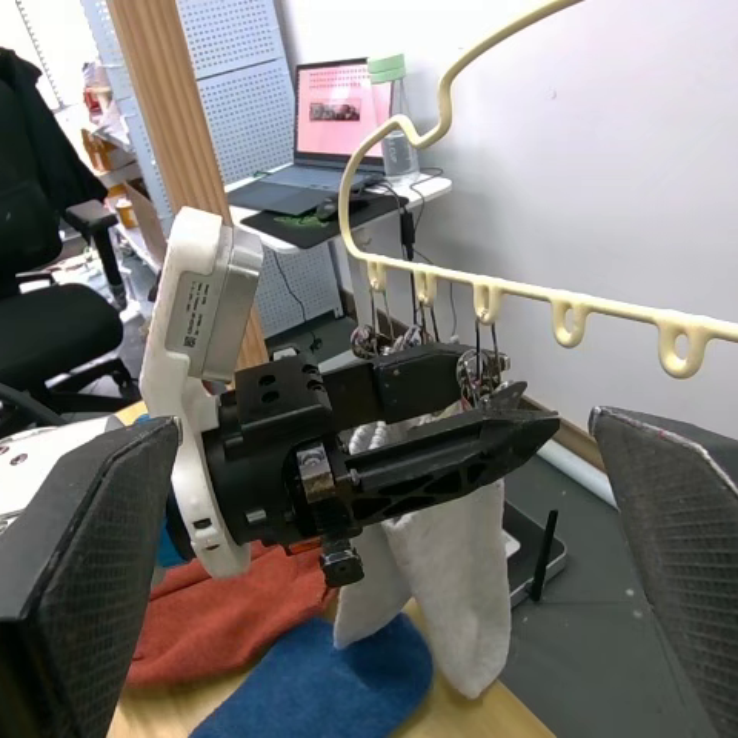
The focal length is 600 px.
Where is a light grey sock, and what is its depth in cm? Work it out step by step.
Location: (437, 578)
Edges: (339, 599), (508, 589)
Apparent span = √((508 - 339)² + (599 - 589)²) = 169 px
True span ≈ 9.8 cm
Depth = focal length · true span / apparent span = 600 · 9.8 / 169 = 34.8 cm
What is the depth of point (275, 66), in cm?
157.8
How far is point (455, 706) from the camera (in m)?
0.351
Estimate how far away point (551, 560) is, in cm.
101.8
